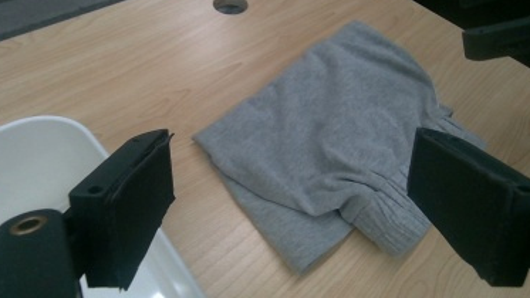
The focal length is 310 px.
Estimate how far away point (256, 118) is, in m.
0.287
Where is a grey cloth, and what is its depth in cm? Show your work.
Position in the image: (307, 148)
Endpoints: (283, 72), (414, 244)
Size in the image = sqrt((414 - 283)^2 + (244 - 72)^2) = 216 px
True size: about 18.0 cm
Distance = focal length * true size / size in the image = 310 * 18.0 / 216 = 25.8 cm
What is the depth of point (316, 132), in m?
0.276
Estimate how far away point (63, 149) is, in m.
0.208
